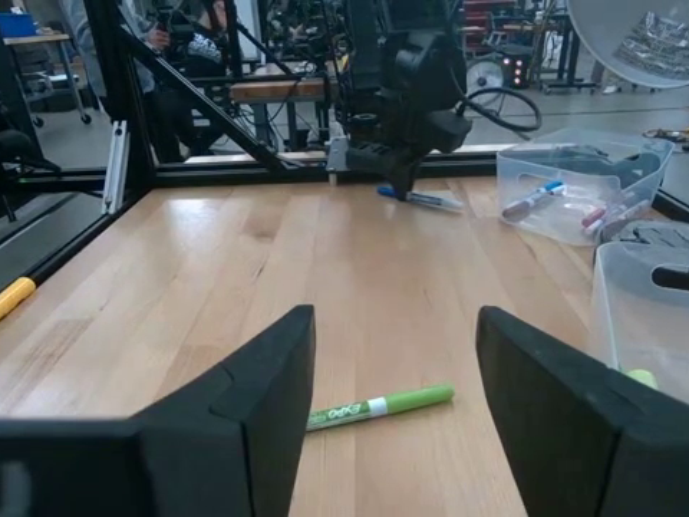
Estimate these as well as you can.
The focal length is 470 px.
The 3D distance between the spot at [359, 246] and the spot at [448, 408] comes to 26.6 cm.
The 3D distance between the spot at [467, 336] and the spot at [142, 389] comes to 25.4 cm.
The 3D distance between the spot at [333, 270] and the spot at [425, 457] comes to 24.9 cm.
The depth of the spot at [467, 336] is 37.8 cm.
